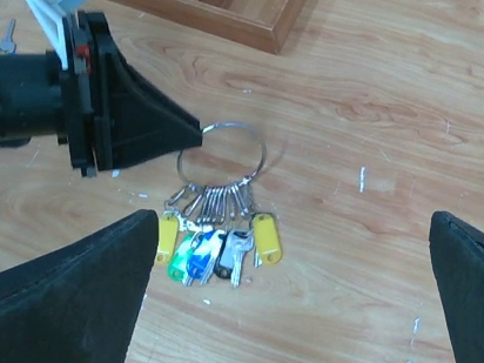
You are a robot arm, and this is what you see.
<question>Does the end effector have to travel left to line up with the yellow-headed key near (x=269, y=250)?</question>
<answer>Yes.</answer>
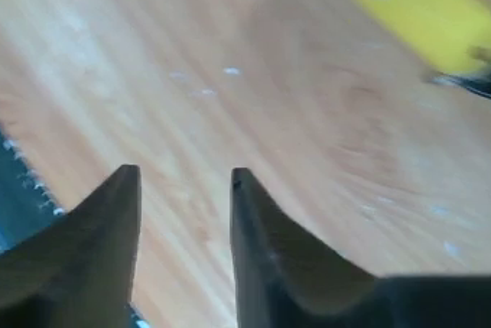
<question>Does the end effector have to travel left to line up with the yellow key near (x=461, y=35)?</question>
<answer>No.</answer>
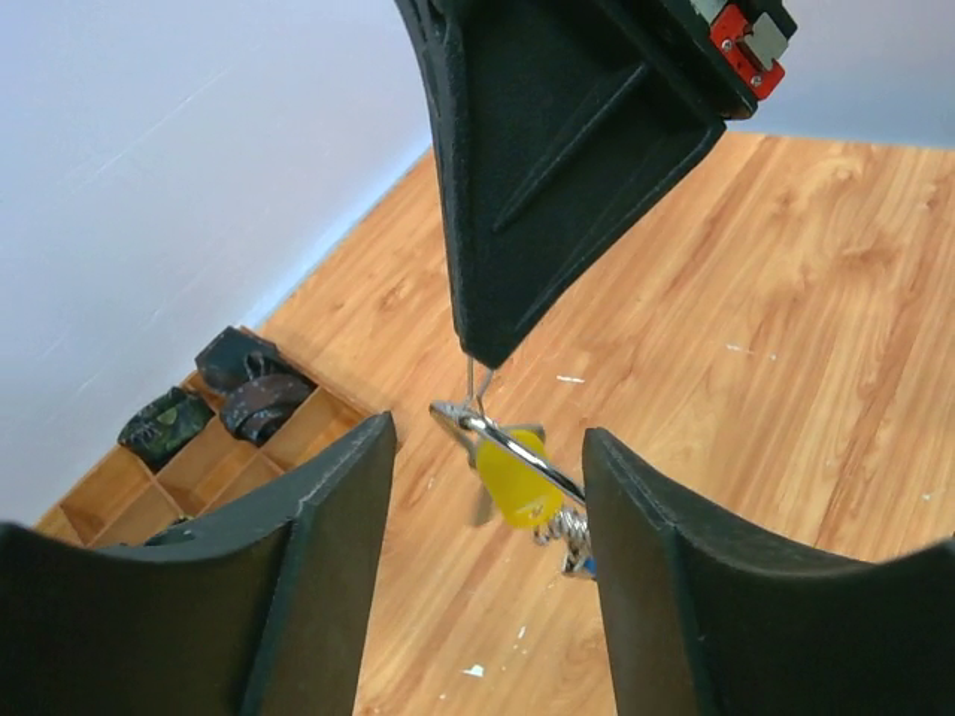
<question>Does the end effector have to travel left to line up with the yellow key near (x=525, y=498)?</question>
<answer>No.</answer>
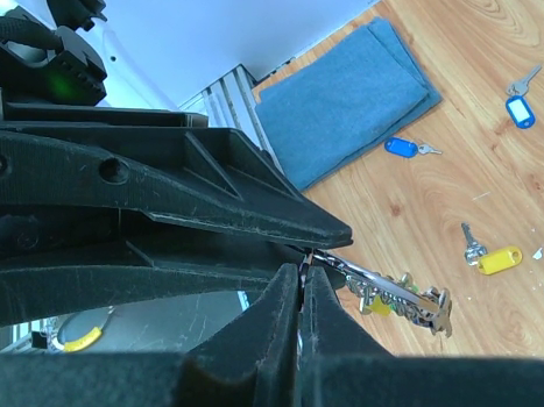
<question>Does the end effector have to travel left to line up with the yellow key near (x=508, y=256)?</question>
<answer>No.</answer>
